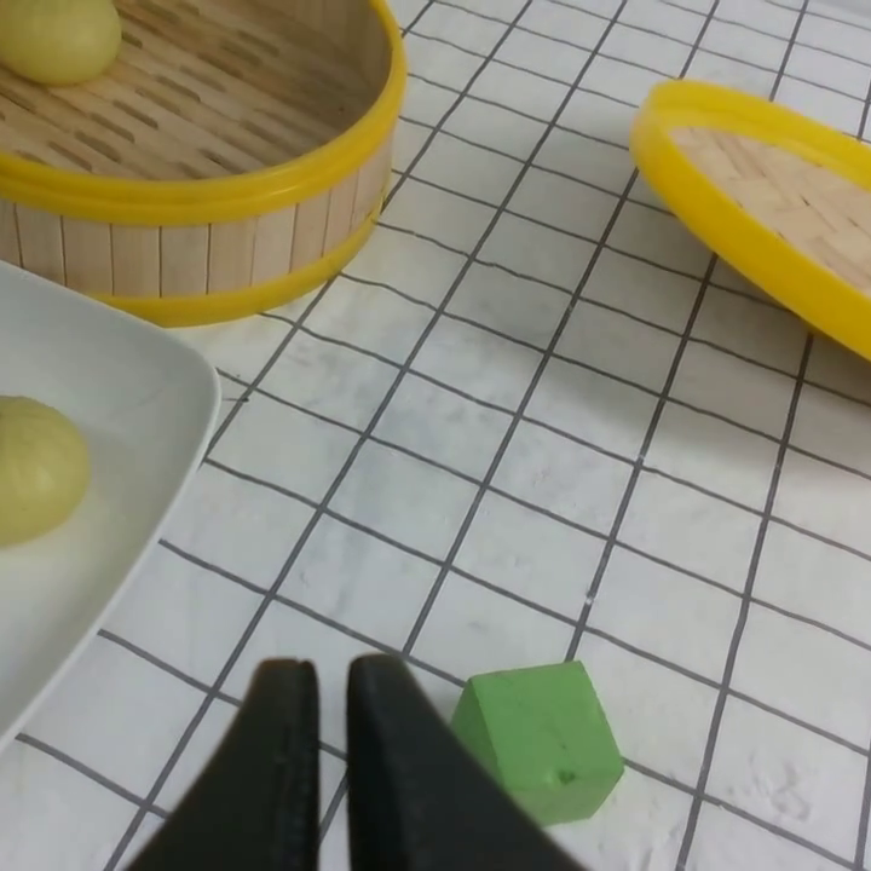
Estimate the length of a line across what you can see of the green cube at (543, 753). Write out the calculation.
Physical span ≈ 4.9 cm
Edges: (506, 671), (574, 822)
Span in pixels = √((574 - 506)² + (822 - 671)²) = 166 px
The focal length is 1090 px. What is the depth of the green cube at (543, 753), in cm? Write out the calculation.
Depth = focal length · physical span / span in pixels = 1090 · 4.9 / 166 = 32.2 cm
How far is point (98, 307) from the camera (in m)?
0.42
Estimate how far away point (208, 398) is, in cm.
38.9
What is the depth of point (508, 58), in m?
0.61
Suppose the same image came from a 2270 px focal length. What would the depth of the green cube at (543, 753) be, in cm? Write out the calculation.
Depth = focal length · physical span / span in pixels = 2270 · 4.9 / 166 = 67.0 cm
